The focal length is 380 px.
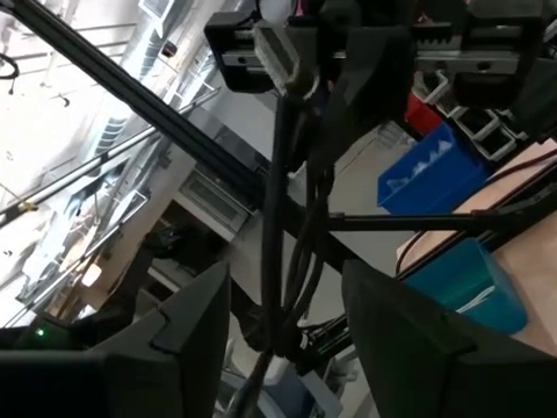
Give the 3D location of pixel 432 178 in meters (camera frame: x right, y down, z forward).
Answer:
(0.859, -0.173, 2.178)

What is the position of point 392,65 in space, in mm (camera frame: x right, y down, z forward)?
(59, -75, 200)

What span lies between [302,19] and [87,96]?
422.2 centimetres

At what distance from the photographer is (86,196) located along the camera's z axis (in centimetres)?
463.9

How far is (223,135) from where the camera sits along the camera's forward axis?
15.566 ft

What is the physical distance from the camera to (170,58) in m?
4.27

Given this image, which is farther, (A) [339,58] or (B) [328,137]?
(A) [339,58]

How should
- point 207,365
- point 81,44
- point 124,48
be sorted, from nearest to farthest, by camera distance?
point 207,365 < point 81,44 < point 124,48

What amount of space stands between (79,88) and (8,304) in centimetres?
275.4

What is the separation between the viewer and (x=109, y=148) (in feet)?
14.26

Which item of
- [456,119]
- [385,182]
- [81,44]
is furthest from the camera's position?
[385,182]

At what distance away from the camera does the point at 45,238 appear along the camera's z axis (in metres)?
4.43

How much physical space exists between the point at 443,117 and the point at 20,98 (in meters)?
3.20

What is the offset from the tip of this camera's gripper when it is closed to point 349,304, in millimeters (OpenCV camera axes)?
(17, 6, -9)

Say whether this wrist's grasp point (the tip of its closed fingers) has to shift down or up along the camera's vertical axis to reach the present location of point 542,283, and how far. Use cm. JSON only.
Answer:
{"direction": "down", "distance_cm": 7.4}

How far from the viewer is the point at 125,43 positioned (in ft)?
12.15

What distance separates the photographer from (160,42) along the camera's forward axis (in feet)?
12.45

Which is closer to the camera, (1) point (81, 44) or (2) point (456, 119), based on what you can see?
(1) point (81, 44)

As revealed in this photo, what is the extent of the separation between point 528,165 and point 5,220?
146.61 inches

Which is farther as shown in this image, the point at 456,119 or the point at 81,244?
the point at 81,244

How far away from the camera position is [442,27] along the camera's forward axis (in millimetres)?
197

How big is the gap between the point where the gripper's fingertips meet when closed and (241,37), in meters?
0.19

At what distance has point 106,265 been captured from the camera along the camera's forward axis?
477.1 cm

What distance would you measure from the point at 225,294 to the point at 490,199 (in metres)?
0.70

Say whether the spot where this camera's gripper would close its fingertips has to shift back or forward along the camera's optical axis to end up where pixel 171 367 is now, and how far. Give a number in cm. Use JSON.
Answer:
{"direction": "back", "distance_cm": 5.7}

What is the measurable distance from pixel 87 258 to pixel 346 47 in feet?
17.06

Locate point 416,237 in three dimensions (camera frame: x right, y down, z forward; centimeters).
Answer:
(27.7, 5.8, 78.5)
